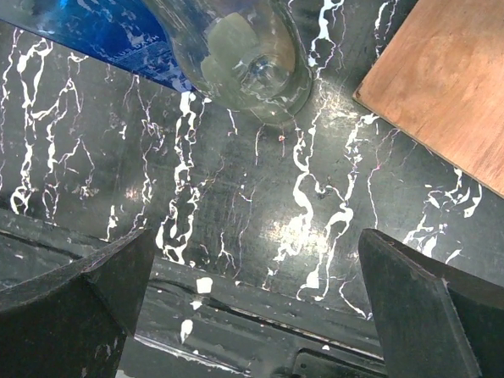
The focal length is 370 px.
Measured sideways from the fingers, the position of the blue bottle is 3.7 inches left.
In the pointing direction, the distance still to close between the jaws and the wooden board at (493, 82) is 7.7 inches.
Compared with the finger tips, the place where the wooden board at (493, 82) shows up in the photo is higher.
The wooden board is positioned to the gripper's right.
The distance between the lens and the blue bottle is 8.3 inches.
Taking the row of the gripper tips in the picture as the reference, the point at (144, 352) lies below it.
